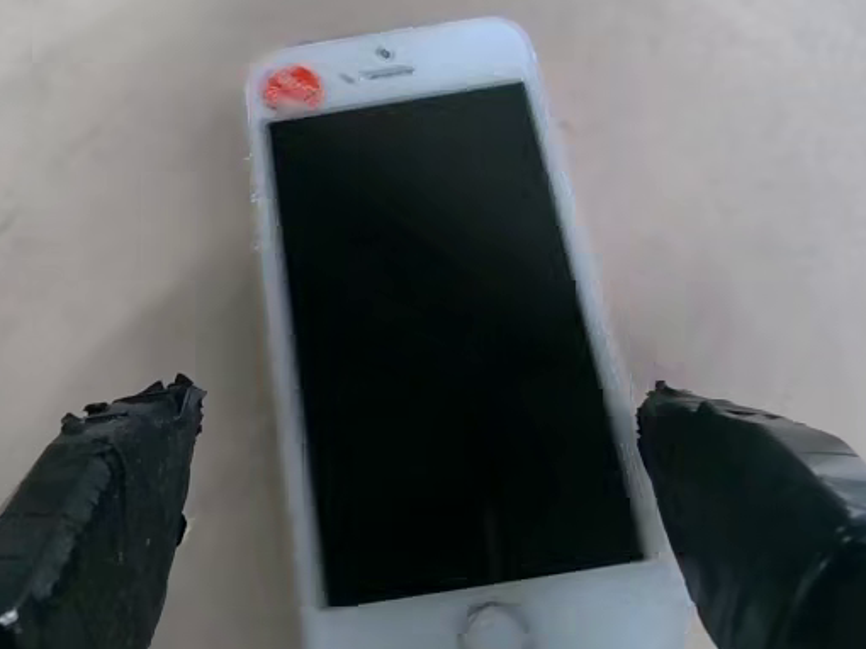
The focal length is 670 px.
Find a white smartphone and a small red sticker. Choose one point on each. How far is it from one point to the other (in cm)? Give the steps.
White smartphone: pixel (481, 536), depth ≈ 9.7 cm
Small red sticker: pixel (296, 89), depth ≈ 12.5 cm
Offset across the image ≈ 8.2 cm
Depth offset = 12.5 - 9.7 = 2.8 cm
Distance = √(offset across the image² + depth offset²) = √(8.2² + 2.8²) = 8.7 cm
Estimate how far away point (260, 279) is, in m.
0.133
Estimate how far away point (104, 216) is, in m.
0.141
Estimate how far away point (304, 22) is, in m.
0.152
